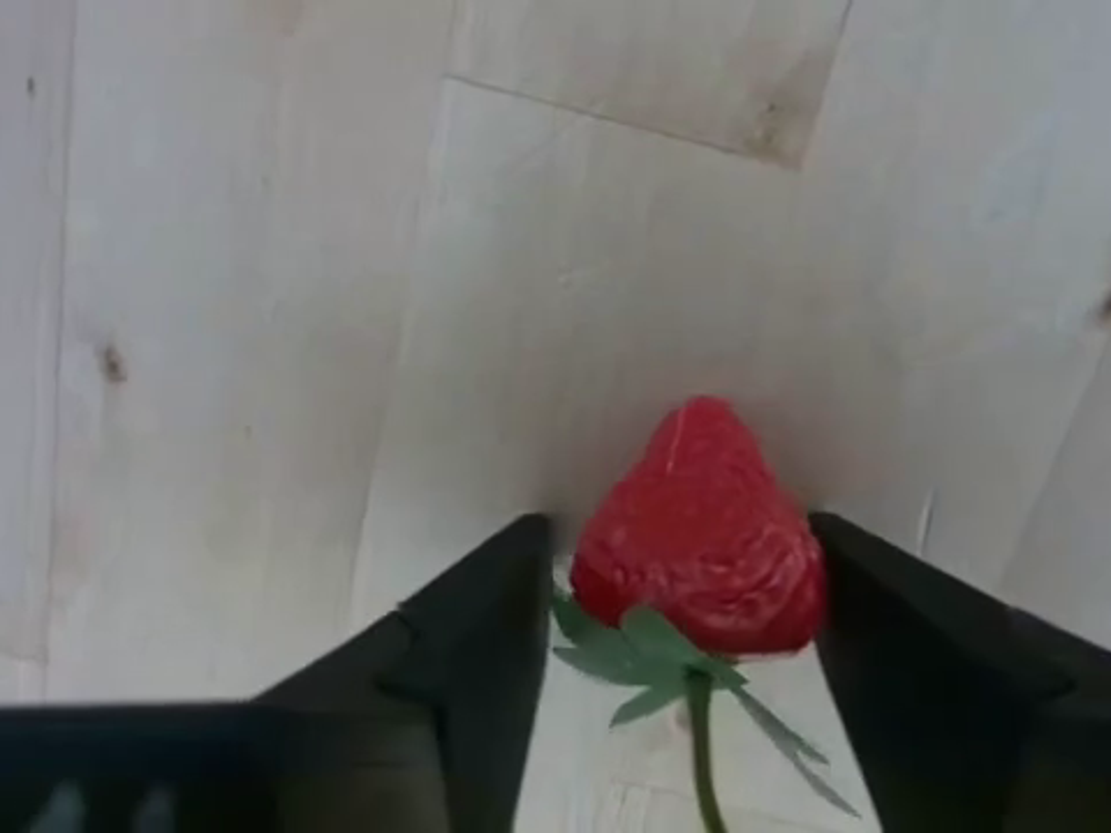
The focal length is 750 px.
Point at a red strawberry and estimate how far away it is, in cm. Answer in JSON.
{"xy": [697, 547], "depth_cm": 8.4}
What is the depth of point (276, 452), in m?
0.110
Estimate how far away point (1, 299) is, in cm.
10.5
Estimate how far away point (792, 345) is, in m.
0.101
